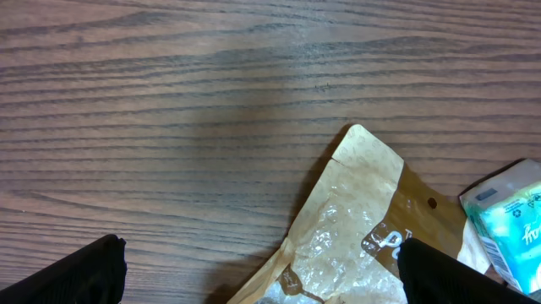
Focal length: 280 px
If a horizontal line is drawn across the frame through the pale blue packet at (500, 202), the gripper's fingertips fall below it.
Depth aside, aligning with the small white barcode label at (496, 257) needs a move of 154 mm to the right and 70 mm down.
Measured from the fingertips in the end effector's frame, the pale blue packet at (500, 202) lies 141 mm to the right, 26 mm down and 66 mm forward.
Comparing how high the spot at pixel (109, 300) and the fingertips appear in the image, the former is lower.
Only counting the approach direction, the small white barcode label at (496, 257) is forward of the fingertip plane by 66 mm.
